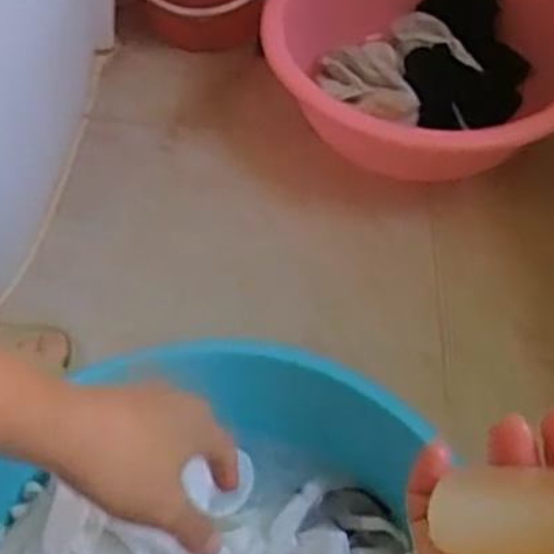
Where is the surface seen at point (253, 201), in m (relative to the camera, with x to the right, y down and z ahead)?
(-0.028, -0.089, 0.950)

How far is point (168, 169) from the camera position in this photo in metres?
0.986

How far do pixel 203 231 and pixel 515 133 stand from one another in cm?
35.4

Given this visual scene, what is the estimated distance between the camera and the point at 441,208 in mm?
924

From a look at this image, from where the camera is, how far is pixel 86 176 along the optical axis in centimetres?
96.8

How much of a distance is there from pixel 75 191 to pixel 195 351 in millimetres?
408

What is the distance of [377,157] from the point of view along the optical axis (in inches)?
33.78

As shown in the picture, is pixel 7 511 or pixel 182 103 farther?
pixel 182 103

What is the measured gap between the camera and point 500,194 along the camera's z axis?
92.7 cm

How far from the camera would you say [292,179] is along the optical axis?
3.167 feet

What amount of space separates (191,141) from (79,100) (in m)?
0.146

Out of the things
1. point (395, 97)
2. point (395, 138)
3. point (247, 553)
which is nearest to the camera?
point (247, 553)

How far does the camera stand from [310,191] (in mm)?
951

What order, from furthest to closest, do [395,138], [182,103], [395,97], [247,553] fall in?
[182,103], [395,97], [395,138], [247,553]

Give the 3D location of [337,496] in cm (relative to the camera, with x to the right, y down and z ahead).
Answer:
(4.9, 17.7, 66.5)

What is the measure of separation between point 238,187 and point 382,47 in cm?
25.7

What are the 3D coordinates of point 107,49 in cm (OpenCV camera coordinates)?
(-22.4, -29.9, 105.7)

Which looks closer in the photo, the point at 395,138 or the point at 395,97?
the point at 395,138

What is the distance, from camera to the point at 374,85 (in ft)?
3.179

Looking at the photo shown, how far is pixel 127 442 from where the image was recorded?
1.203 ft

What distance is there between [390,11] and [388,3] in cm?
1.1

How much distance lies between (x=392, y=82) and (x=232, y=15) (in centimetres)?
22.7

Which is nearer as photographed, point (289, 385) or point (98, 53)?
point (289, 385)
